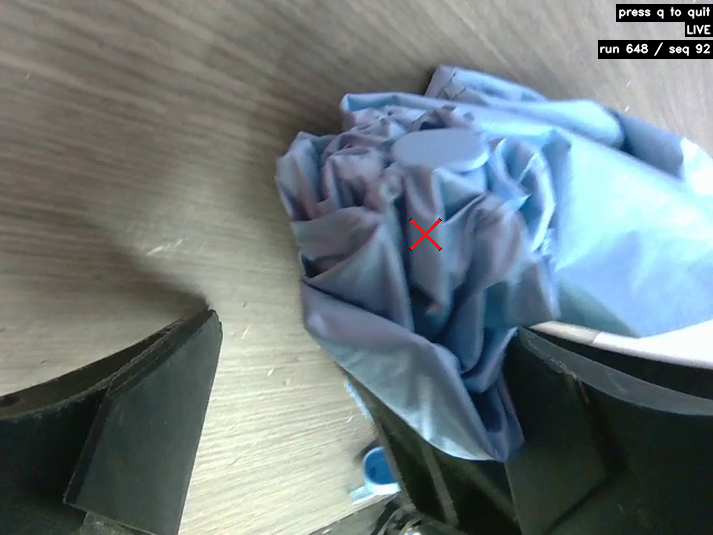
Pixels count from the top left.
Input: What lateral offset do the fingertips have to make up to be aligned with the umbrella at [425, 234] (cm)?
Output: 1.9 cm right, more or less.
